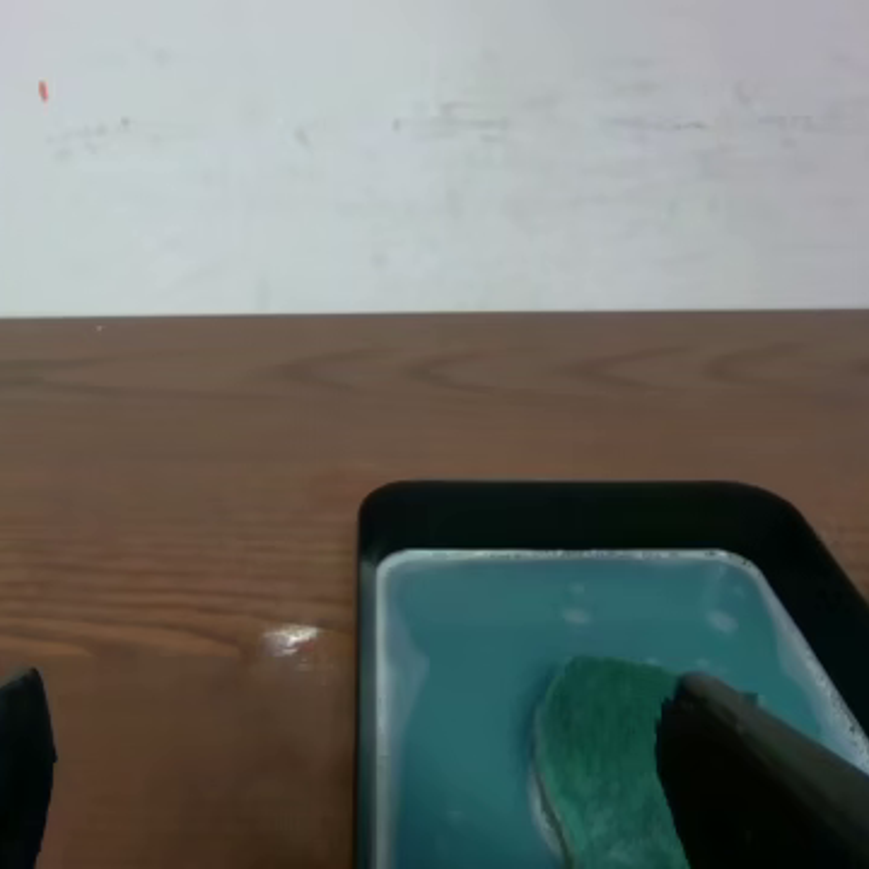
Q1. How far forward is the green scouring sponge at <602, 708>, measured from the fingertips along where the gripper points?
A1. 5 in

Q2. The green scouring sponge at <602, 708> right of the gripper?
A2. yep

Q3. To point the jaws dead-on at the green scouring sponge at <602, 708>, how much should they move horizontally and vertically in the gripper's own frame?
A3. 3 in right, then 5 in down

